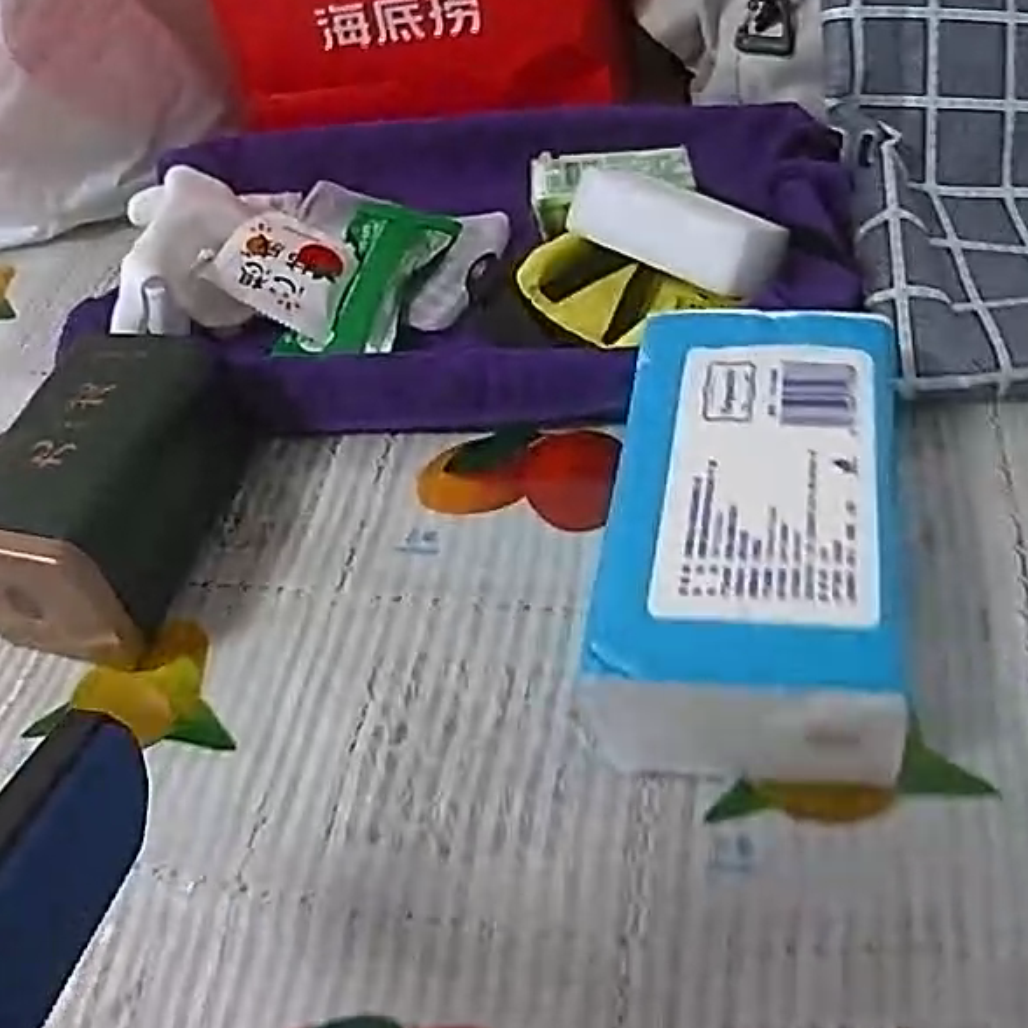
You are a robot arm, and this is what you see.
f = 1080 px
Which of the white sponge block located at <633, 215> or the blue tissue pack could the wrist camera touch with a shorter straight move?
the blue tissue pack
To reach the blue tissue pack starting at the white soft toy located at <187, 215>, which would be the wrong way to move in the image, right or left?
left
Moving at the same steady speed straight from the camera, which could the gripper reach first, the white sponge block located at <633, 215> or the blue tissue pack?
the blue tissue pack
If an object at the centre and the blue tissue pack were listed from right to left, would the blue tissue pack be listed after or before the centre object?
before
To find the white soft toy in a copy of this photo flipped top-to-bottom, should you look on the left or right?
left
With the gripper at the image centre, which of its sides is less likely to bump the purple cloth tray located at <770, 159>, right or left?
left
